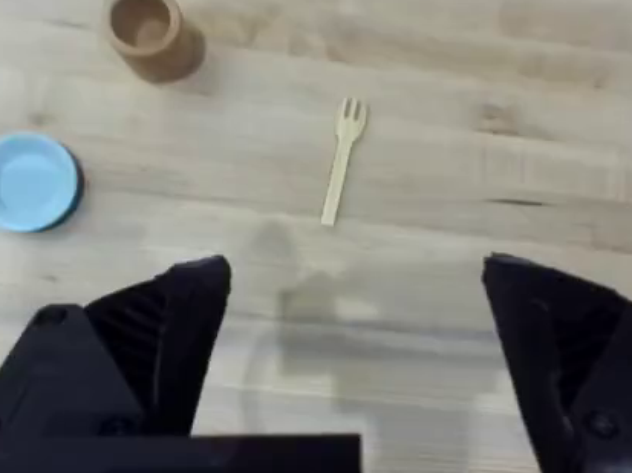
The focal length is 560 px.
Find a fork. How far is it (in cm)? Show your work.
Location: (343, 159)
Edges: (320, 219), (357, 99)
Size in pixels = sqrt((357 - 320)^2 + (219 - 99)^2) = 126 px
True size ≈ 10.8 cm
Distance from the camera = focal length * true size / size in pixels = 560 * 10.8 / 126 = 48.0 cm
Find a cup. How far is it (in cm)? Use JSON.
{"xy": [150, 32], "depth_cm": 44.9}
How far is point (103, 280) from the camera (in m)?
0.45
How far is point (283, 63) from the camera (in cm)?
47.8
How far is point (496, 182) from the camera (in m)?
0.48
